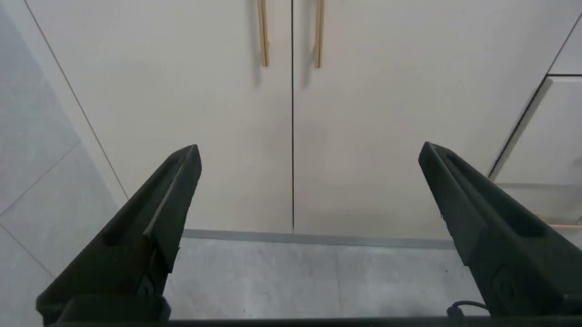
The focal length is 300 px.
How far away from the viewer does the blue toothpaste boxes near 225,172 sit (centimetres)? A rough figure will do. Not in this picture.
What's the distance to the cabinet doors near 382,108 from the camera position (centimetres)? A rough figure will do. 54
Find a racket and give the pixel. Not in frame.
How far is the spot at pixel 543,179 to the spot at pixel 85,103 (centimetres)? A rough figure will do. 95
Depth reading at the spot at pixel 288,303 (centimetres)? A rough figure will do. 74
